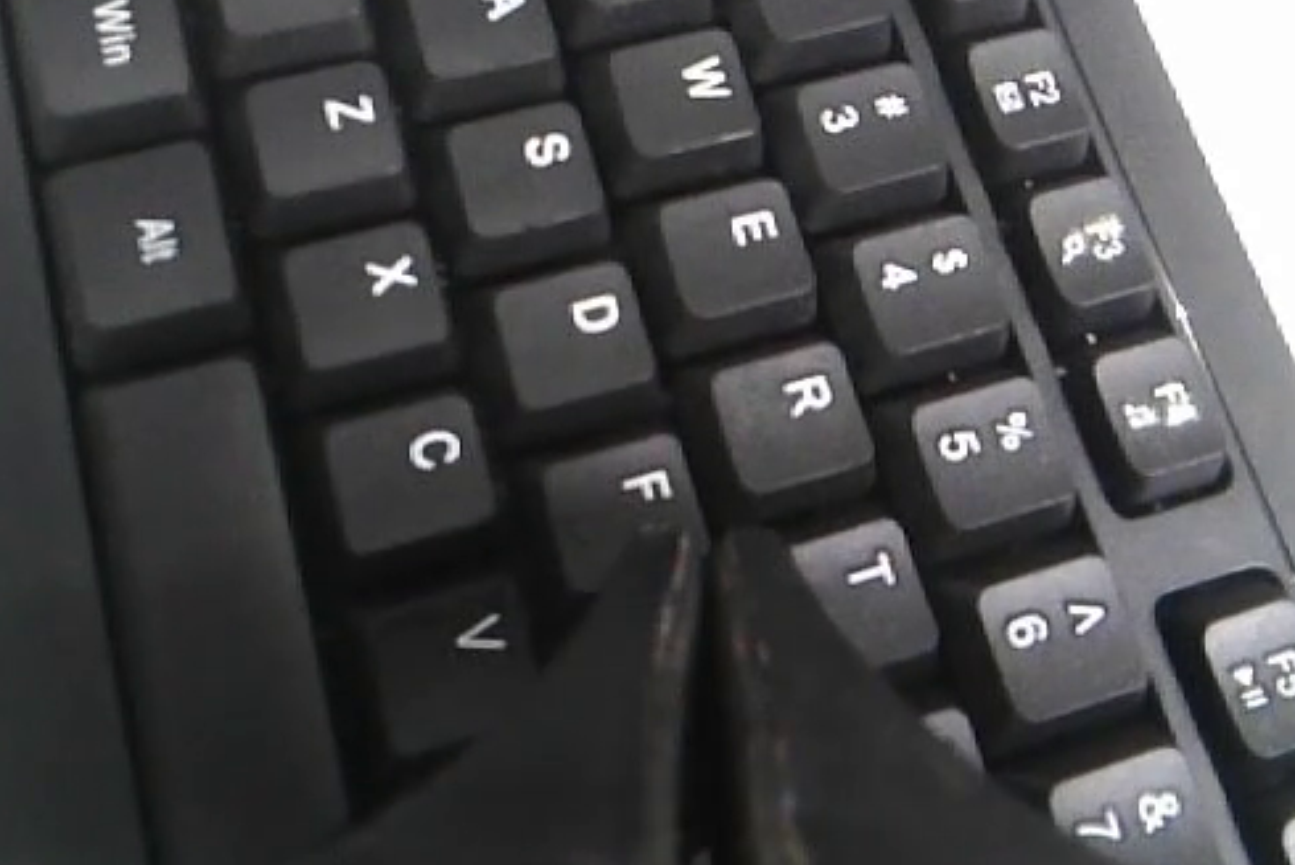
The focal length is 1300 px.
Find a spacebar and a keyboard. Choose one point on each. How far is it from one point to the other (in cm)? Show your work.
Spacebar: pixel (233, 749), depth ≈ 11.8 cm
Keyboard: pixel (440, 170), depth ≈ 13.6 cm
Difference in the image plane ≈ 5.6 cm
Depth difference = 13.6 - 11.8 = 1.8 cm
Straight-line distance = sqrt(difference in the image plane^2 + depth difference^2) = sqrt(5.6^2 + 1.8^2) = 5.9 cm
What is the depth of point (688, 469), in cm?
12.9
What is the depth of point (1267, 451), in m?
0.14
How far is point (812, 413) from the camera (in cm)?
13.2
